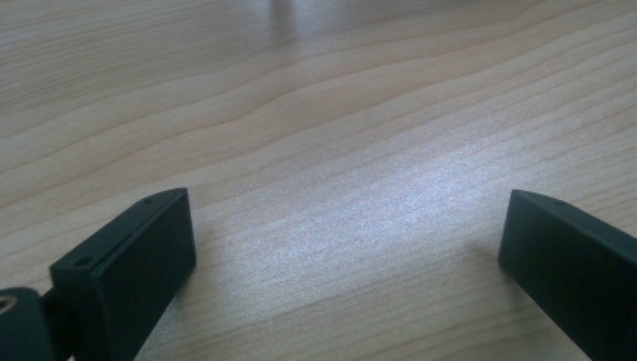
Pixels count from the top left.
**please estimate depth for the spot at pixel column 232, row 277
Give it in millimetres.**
I'd estimate 96 millimetres.

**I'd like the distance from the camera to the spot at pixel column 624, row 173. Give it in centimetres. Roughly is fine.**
Depth: 11 centimetres.

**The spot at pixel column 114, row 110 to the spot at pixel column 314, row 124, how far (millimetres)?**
77 millimetres

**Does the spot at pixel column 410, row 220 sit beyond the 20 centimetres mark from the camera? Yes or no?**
No

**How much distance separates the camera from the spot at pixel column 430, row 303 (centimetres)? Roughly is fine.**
Depth: 9 centimetres.

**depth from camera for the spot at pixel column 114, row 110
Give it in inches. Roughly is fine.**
It's 5 inches away.

